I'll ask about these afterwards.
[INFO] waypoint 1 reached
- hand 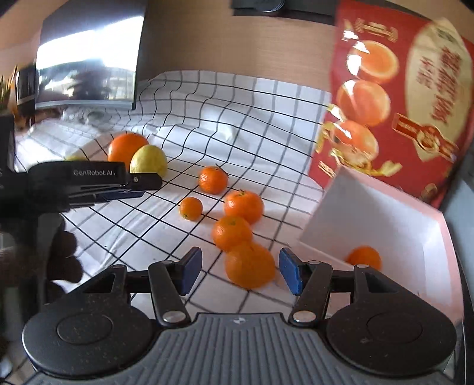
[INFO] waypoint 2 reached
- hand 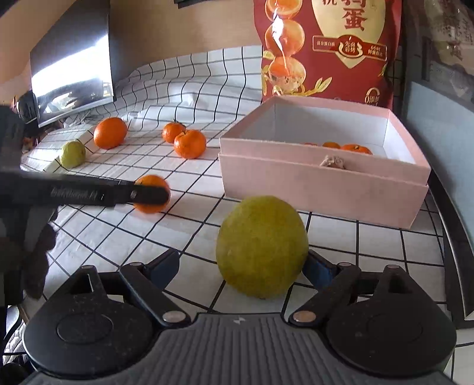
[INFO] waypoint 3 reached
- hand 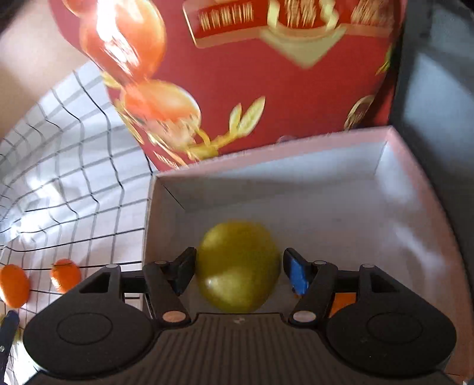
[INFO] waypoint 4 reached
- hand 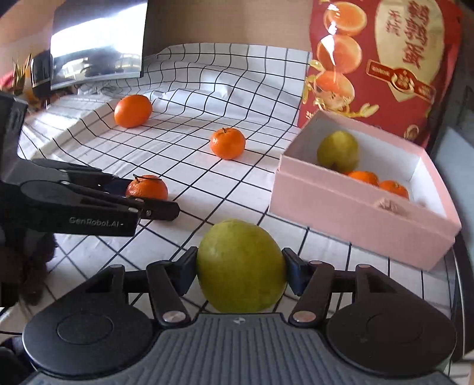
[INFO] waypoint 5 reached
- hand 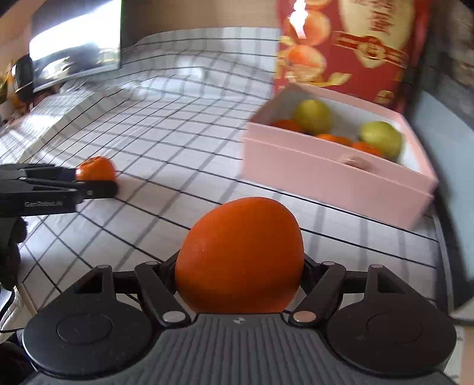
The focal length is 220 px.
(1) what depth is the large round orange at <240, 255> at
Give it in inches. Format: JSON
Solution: {"answer_in": 3.6}
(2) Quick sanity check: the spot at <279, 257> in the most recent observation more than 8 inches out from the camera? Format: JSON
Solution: {"answer": false}
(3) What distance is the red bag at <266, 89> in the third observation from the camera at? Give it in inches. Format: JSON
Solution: {"answer_in": 4.8}
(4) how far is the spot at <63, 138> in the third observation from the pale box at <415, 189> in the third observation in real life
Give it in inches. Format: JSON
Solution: {"answer_in": 16.3}
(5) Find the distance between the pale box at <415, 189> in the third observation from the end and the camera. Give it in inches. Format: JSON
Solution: {"answer_in": 4.9}
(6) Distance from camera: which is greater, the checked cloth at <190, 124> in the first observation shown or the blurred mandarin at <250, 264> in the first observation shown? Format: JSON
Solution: {"answer": "checked cloth"}
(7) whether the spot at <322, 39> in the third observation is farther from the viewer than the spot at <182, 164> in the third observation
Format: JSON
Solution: {"answer": false}
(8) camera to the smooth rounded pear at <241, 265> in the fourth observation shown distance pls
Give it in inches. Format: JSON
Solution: {"answer_in": 4.1}
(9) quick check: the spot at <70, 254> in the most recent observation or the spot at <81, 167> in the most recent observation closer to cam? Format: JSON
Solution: {"answer": "spot at <70, 254> in the most recent observation"}
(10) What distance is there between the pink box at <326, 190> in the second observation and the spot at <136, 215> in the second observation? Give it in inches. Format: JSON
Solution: {"answer_in": 8.0}
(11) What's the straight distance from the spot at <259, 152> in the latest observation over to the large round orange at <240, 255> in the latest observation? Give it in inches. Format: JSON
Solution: {"answer_in": 5.6}
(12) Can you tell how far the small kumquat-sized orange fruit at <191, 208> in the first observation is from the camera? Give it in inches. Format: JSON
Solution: {"answer_in": 10.8}
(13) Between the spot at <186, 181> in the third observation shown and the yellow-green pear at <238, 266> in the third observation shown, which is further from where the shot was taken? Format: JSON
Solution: {"answer": "spot at <186, 181> in the third observation shown"}
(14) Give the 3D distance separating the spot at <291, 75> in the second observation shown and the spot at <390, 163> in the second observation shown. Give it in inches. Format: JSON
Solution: {"answer_in": 10.1}
